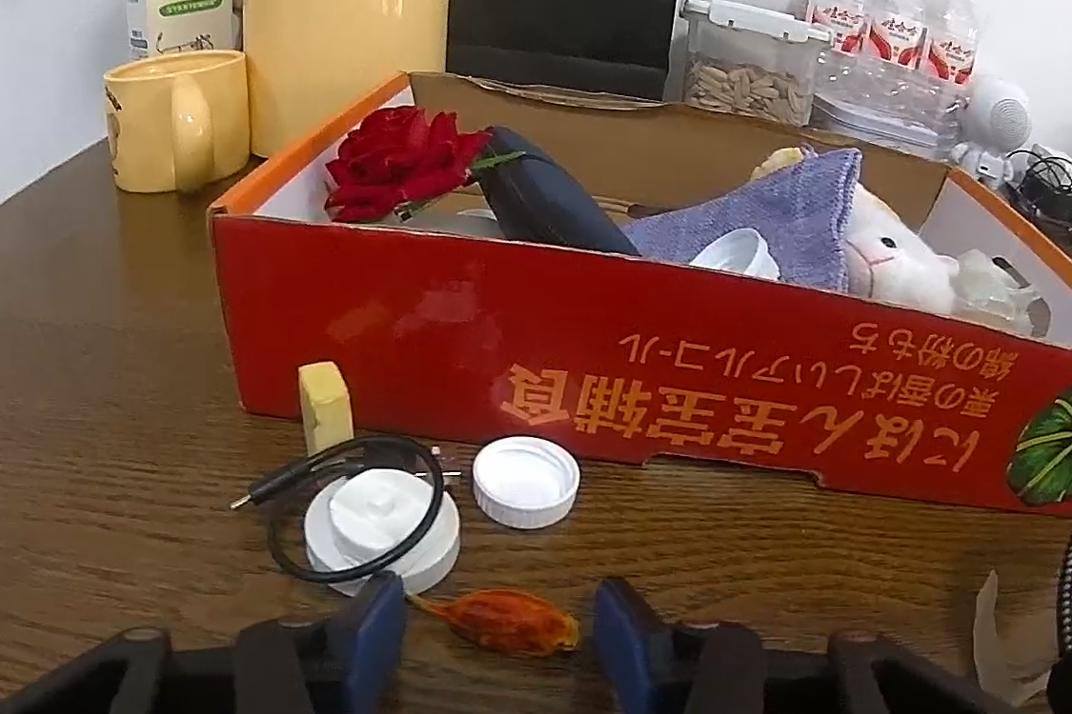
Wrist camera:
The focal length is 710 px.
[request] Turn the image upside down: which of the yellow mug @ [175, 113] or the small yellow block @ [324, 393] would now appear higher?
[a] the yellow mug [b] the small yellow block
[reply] [b]
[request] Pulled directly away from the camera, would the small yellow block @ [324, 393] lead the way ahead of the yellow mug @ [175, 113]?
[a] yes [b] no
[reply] [b]
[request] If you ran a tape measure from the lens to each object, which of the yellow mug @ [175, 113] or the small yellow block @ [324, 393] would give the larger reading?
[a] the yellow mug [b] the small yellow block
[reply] [a]
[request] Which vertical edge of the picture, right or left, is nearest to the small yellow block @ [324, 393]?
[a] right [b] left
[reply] [b]
